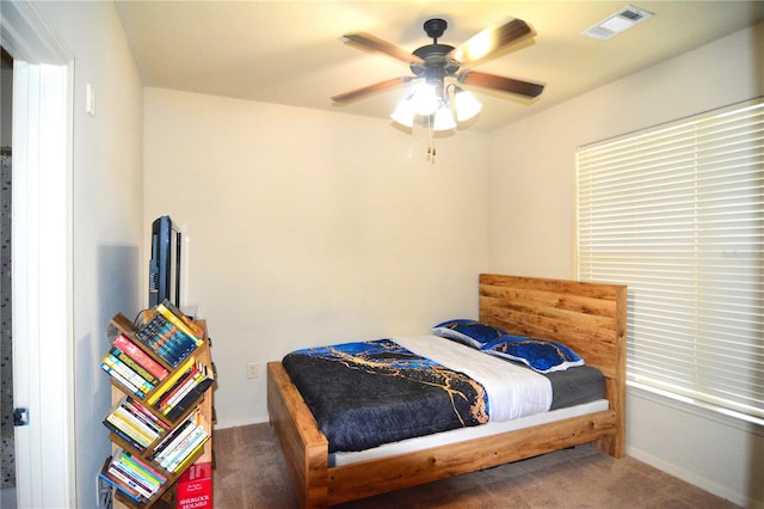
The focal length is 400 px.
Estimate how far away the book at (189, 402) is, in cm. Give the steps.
Opposite edges: (168, 419), (212, 378)
Physical size ≈ 24.9 cm
Size in pixels = √((212 - 168)² + (419 - 378)²) = 60 px
Depth = focal length · physical size / size in pixels = 400 · 24.9 / 60 = 166.0 cm
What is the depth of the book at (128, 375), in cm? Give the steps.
Opposite edges: (104, 355), (151, 391)
Physical size ≈ 22.3 cm
Size in pixels = √((151 - 104)² + (391 - 355)²) = 59 px
Depth = focal length · physical size / size in pixels = 400 · 22.3 / 59 = 151.2 cm
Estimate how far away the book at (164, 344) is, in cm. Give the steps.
Opposite edges: (145, 322), (189, 355)
Physical size ≈ 21.8 cm
Size in pixels = √((189 - 145)² + (355 - 322)²) = 55 px
Depth = focal length · physical size / size in pixels = 400 · 21.8 / 55 = 158.5 cm
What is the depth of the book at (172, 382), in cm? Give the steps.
Opposite edges: (147, 403), (195, 358)
Physical size ≈ 26.1 cm
Size in pixels = √((195 - 147)² + (403 - 358)²) = 66 px
Depth = focal length · physical size / size in pixels = 400 · 26.1 / 66 = 158.2 cm
